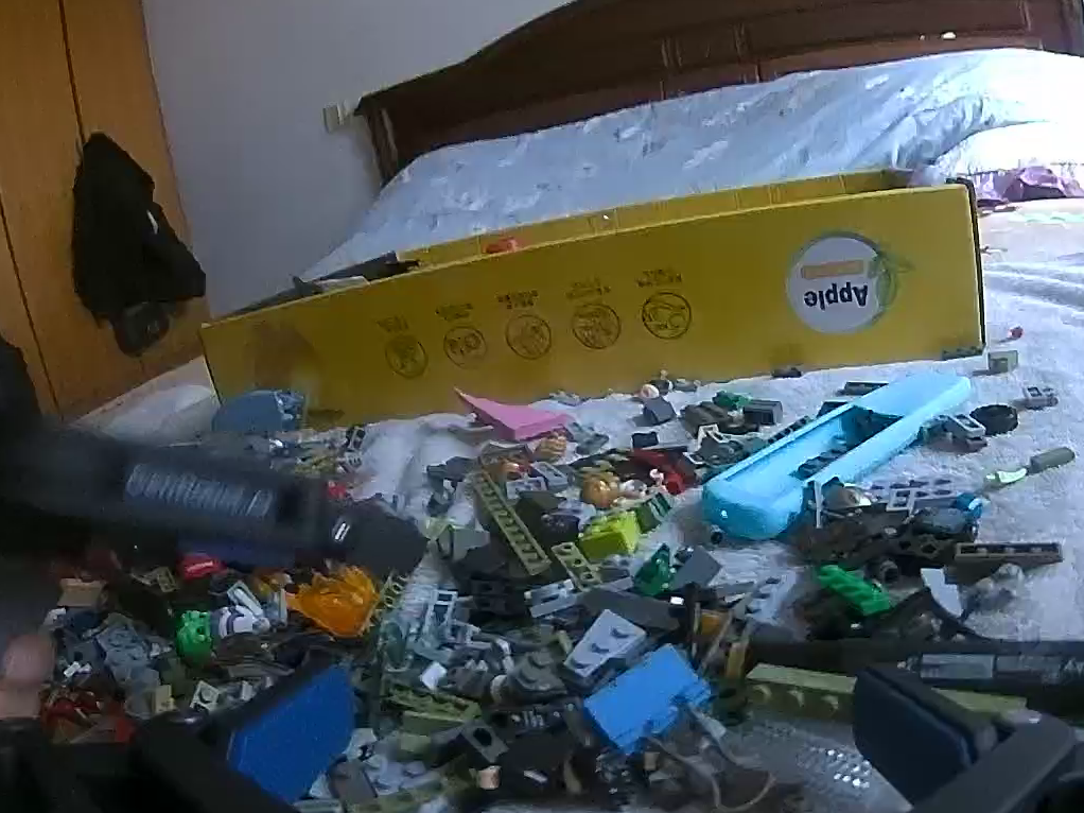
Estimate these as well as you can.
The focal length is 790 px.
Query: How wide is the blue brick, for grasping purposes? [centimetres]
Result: Approximately 1.7 cm.
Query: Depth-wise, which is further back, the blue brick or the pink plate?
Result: The pink plate sits farther back.
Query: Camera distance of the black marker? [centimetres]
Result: Looks like 15.2 cm.
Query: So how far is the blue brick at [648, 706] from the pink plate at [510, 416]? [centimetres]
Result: Just about 24.5 cm.
